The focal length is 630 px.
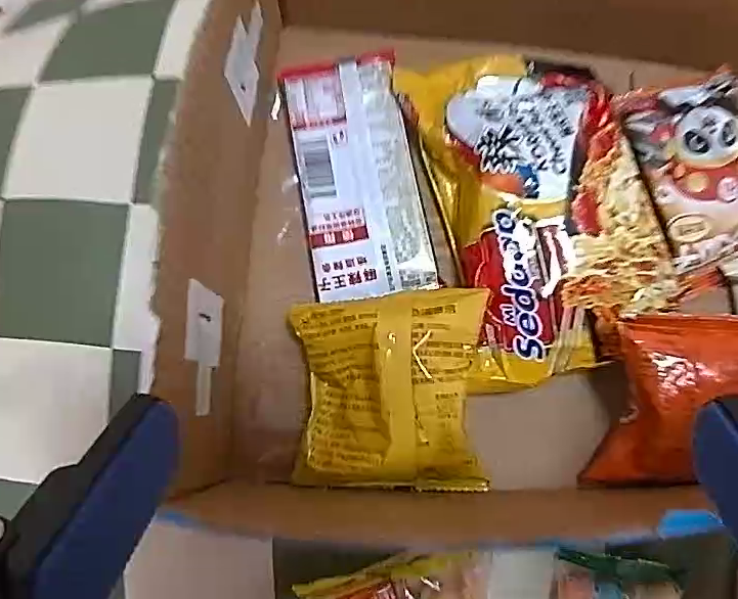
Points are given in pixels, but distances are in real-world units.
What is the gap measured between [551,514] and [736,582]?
0.157 metres

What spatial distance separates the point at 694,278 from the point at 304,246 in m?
0.195

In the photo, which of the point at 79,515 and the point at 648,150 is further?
the point at 648,150

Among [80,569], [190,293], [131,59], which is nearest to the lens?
[80,569]

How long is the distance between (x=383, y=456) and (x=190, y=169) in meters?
0.138

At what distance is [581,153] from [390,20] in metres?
0.127

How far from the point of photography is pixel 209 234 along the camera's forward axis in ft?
0.798

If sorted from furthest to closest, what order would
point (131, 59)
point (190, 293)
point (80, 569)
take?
point (131, 59) > point (190, 293) > point (80, 569)

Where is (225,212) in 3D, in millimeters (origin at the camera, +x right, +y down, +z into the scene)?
(-61, -36, 261)

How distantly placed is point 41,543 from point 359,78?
28.1cm

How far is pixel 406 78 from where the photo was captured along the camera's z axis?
31.1 centimetres

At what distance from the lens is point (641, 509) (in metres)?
0.200

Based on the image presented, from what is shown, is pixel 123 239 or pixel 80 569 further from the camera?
pixel 123 239

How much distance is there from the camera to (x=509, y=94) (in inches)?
11.53

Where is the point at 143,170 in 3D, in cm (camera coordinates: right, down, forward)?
(-11.8, -6.4, 30.7)

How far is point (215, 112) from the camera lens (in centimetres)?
23.6

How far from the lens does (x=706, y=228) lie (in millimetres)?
282

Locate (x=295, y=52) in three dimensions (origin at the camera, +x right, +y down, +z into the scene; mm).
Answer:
(-42, -132, 321)

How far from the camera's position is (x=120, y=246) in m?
0.297

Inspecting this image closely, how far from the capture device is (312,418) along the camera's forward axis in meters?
0.272

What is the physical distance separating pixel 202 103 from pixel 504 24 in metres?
0.177

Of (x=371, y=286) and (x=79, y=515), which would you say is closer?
(x=79, y=515)

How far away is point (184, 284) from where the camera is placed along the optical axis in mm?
217
